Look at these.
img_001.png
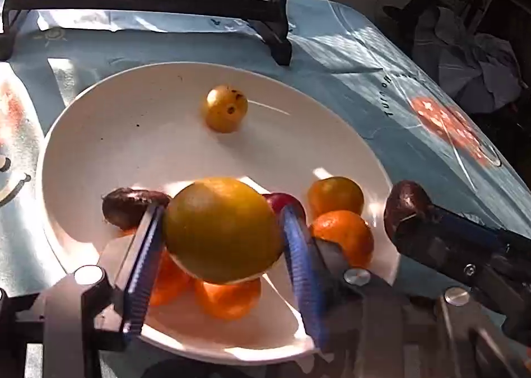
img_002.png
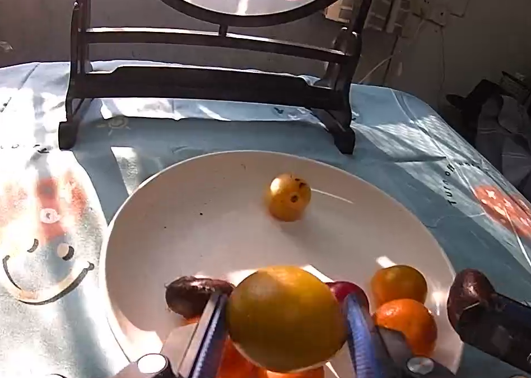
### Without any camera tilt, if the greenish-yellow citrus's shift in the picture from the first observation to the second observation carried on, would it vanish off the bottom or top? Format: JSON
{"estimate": "bottom"}

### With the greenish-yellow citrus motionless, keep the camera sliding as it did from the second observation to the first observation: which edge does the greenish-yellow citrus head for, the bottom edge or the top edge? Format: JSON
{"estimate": "the top edge"}

